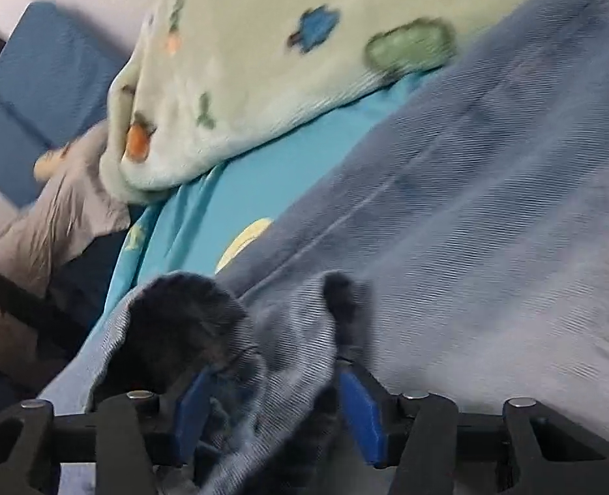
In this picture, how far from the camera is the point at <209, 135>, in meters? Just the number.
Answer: 0.496
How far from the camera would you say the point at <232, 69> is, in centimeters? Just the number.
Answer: 45.9
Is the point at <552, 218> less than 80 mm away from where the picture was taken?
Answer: no
